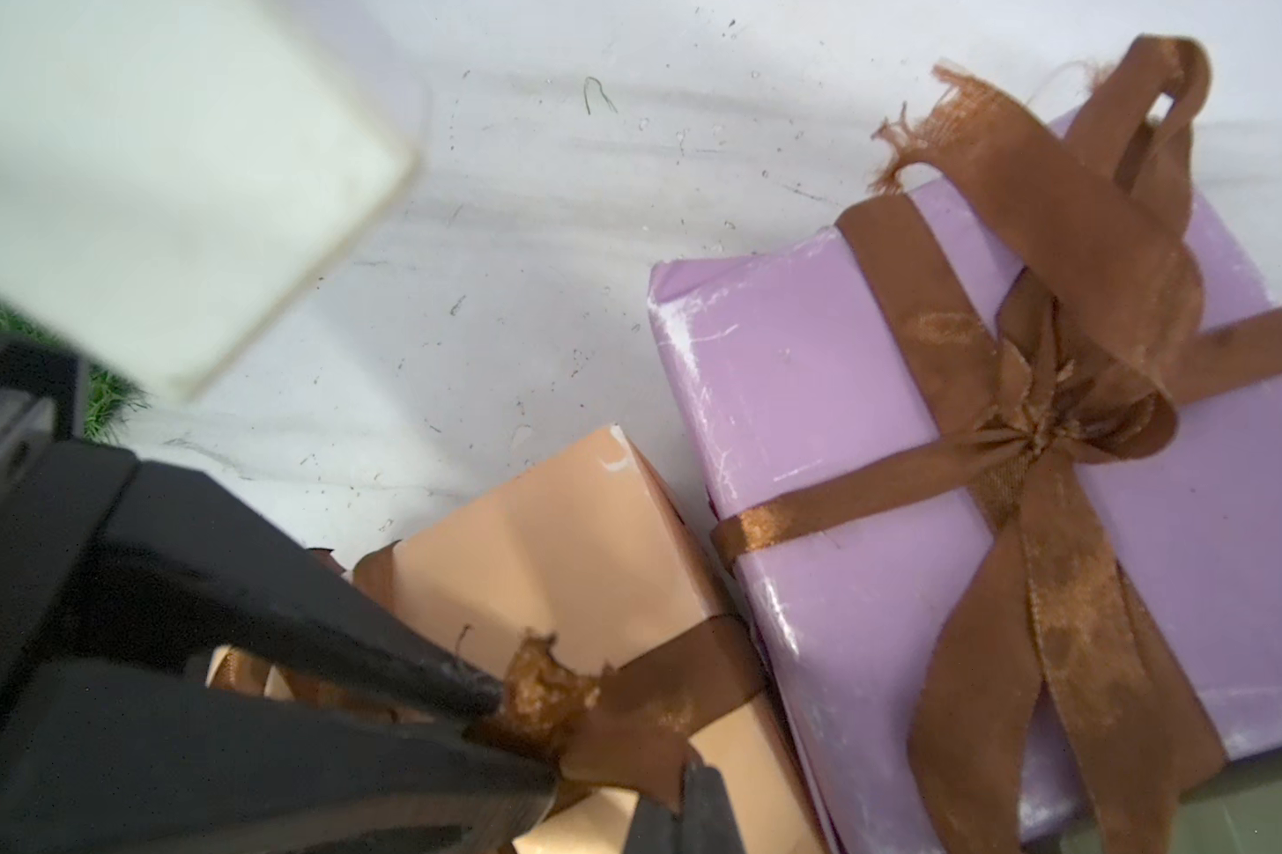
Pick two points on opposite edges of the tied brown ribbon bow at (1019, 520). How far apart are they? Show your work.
True size ≈ 16.2 cm
Edges: (916, 779), (1205, 55)
Size in the image = √((1205 − 916)² + (779 − 55)²) = 780 px
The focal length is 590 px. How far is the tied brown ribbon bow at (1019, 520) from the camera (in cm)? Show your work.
Depth = focal length × true size / size in the image = 590 × 16.2 / 780 = 12.3 cm
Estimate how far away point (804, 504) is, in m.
0.133
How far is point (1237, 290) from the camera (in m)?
0.132
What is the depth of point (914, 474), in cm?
13.0
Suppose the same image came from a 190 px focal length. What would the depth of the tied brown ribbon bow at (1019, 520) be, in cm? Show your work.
Depth = focal length × true size / size in the image = 190 × 16.2 / 780 = 3.9 cm
